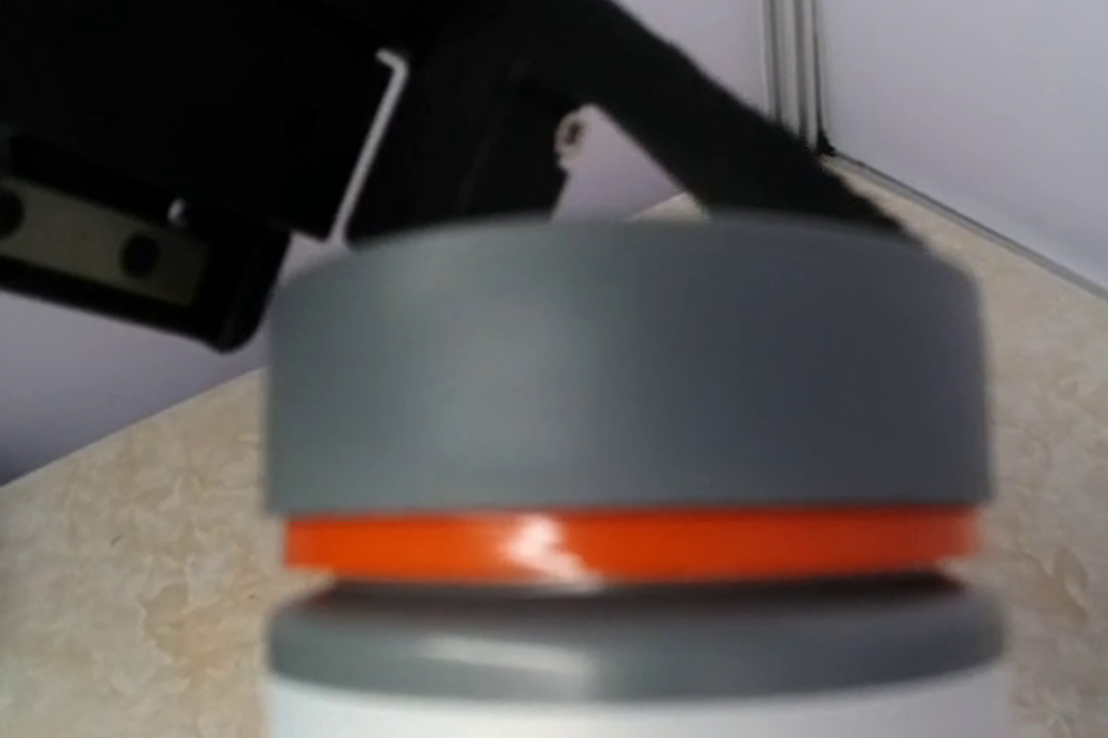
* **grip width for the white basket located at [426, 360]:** not visible
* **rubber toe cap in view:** NO
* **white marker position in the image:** no white marker in view
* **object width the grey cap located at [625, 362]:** 14 millimetres
